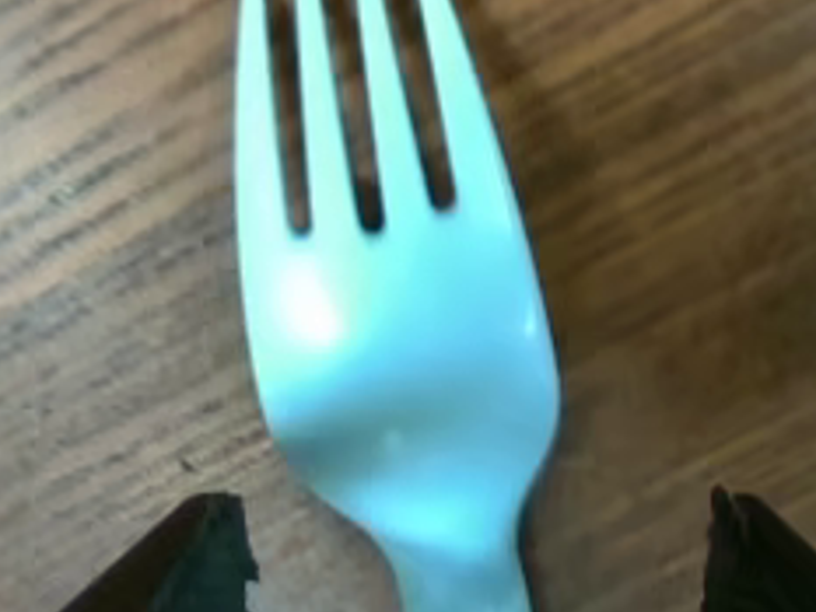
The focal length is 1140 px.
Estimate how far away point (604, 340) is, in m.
0.107
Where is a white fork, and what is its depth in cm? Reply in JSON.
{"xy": [393, 316], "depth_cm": 10.1}
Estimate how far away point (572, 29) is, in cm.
10.0
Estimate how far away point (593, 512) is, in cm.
11.2
